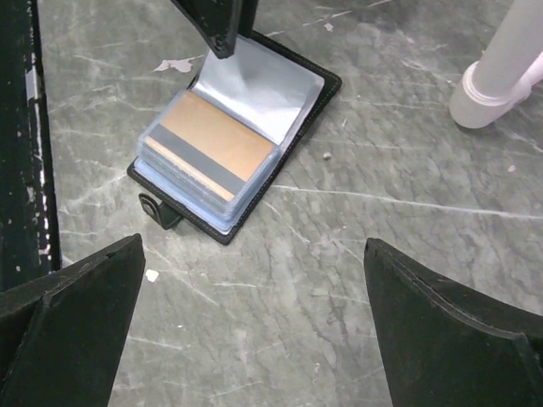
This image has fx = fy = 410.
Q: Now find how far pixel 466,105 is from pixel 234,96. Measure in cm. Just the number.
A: 16.5
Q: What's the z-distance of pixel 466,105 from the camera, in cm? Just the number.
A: 26.5
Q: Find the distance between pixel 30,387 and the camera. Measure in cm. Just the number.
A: 8.0
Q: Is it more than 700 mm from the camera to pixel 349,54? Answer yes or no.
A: no
